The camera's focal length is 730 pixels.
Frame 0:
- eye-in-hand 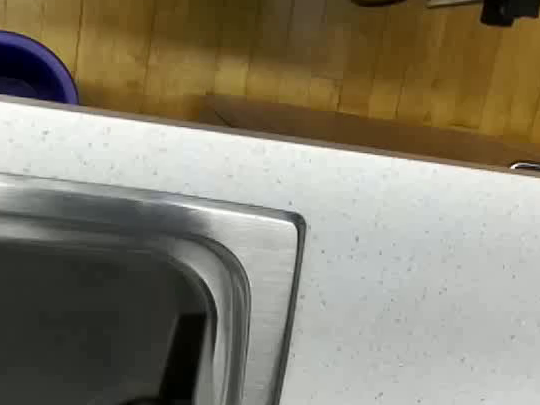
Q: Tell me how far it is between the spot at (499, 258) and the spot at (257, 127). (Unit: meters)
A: Approximately 0.70 m.
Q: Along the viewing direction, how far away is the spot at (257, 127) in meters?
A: Approximately 1.17 m.
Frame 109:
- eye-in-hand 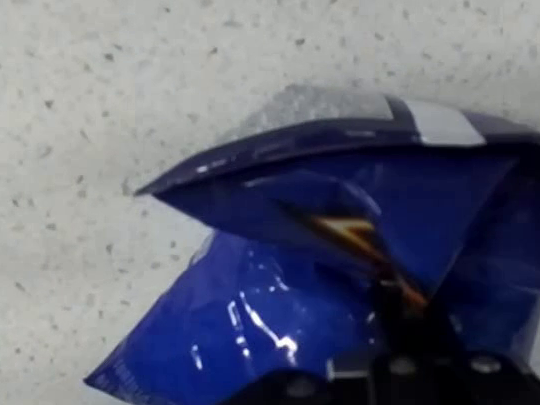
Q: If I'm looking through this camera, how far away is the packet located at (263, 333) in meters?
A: Approximately 0.17 m.
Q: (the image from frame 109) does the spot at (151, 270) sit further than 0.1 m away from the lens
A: Yes.
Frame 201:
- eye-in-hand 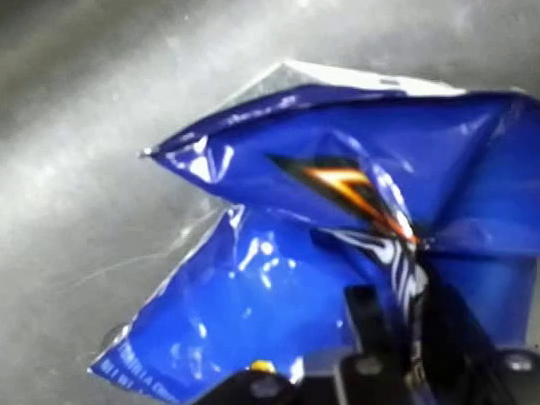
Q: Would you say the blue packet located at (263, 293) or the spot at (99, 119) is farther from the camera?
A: The spot at (99, 119).
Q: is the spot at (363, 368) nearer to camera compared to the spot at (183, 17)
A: Yes.
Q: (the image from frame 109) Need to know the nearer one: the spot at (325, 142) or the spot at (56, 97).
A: The spot at (325, 142).
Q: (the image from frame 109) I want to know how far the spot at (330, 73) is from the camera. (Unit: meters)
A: Approximately 0.20 m.
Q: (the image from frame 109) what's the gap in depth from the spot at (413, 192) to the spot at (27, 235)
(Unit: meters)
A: Approximately 0.07 m.
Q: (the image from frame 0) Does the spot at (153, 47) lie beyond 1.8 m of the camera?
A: No.
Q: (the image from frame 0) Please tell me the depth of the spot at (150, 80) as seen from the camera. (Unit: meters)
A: Approximately 1.30 m.
